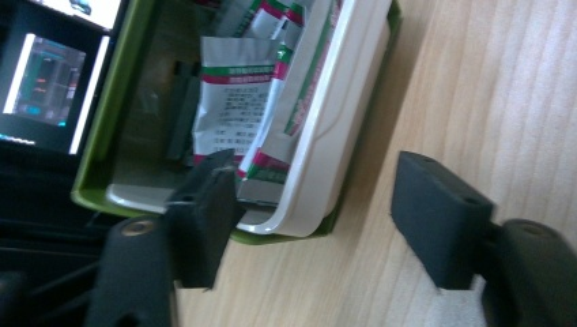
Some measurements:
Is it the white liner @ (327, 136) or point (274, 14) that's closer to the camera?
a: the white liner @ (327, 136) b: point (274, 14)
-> a
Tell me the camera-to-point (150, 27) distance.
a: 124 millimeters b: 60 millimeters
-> a
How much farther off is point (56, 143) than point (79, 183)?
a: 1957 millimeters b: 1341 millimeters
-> b
